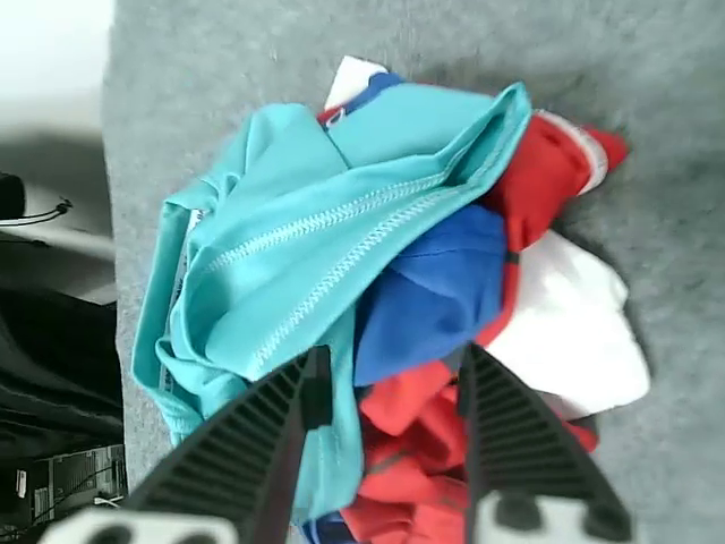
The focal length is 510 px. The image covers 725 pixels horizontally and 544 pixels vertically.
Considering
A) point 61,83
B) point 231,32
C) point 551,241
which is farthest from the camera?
point 61,83

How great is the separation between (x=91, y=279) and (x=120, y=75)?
0.966 meters

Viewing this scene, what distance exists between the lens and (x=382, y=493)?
20.9cm

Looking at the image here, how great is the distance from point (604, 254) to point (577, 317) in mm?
37

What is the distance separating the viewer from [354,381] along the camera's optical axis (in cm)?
20.2

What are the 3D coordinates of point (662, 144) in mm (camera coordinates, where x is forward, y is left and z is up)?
(224, -132, 56)

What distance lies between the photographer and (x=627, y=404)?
0.724 feet

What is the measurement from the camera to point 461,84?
0.921 ft

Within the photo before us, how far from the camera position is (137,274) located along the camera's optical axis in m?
0.433

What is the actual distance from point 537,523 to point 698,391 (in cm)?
17.8

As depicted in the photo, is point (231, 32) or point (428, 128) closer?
point (428, 128)

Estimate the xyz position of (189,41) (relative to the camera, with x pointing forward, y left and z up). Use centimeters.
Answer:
(42.3, 14.0, 19.1)

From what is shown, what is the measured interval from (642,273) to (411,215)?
0.116 metres

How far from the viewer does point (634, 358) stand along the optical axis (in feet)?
0.701

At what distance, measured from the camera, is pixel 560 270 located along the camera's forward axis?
8.86 inches

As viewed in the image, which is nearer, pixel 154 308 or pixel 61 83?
pixel 154 308

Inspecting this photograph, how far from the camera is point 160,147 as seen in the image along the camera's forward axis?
43.1cm

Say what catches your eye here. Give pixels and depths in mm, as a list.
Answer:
- teal shirt (307,238): 204 mm
